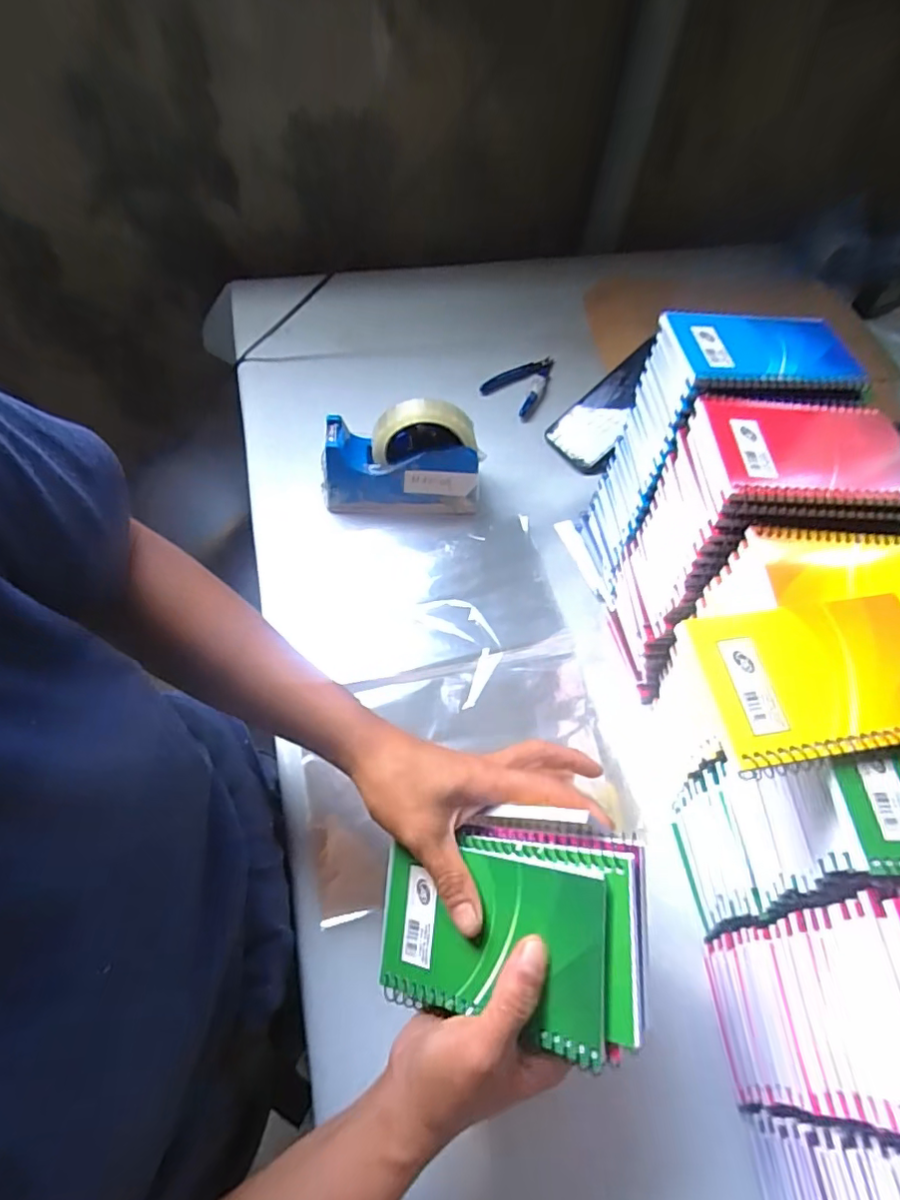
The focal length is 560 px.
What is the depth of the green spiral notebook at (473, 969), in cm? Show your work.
Edges: (381, 956), (605, 956)
Real span parallel to the image plane: about 12.0 cm
Span in pixels = 605 - 381 = 224 px
Distance from the camera = focal length * real span / span in pixels = 560 * 12.0 / 224 = 30.0 cm
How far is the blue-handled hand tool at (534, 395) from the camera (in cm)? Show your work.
Edges: (554, 361), (519, 417)
Real span parallel to the image plane: about 8.5 cm
Span in pixels = sqrt((554 - 519)^2 + (417 - 361)^2) = 66 px
Distance from the camera = focal length * real span / span in pixels = 560 * 8.5 / 66 = 72.1 cm
